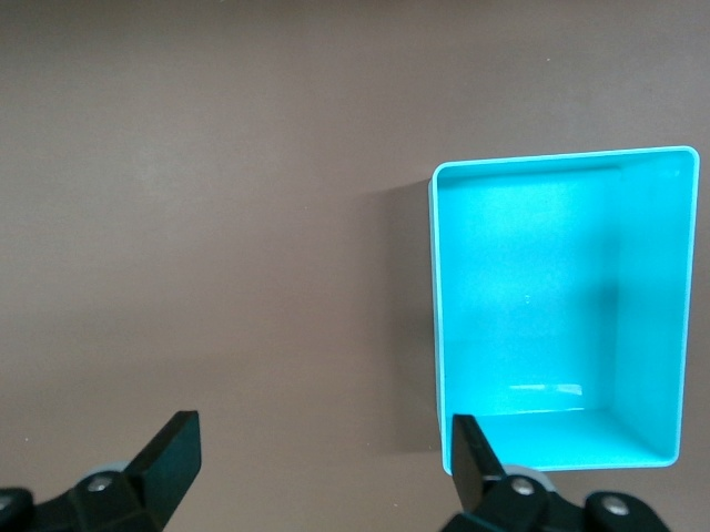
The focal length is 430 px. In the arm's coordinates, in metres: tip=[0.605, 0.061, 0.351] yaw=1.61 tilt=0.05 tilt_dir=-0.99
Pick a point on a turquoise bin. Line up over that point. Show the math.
Turquoise bin: pixel (563, 252)
Going straight down, the gripper lands at: (358, 275)
Error right in the image ≈ 0.239 m
Error up in the image ≈ 0.026 m
Image right, in the arm's axes = (cos(yaw), sin(yaw)) = (cos(1.61), sin(1.61)) = (-0.039, 0.999)
Image up, in the arm's axes = (-sin(yaw), cos(yaw)) = (-0.999, -0.039)
Move = error right × image right + error up × image up = 0.239 × (-0.039, 0.999) + 0.026 × (-0.999, -0.039) = (-0.035, 0.238) m
New position = tip + move = (0.605, 0.061) + (-0.035, 0.238) = (0.570, 0.299) m
Distance to move = √((-0.035)² + 0.238²) = 0.241 m
Already lined up (within 0.02 m)? 0.241 ≥ 0.02, so no
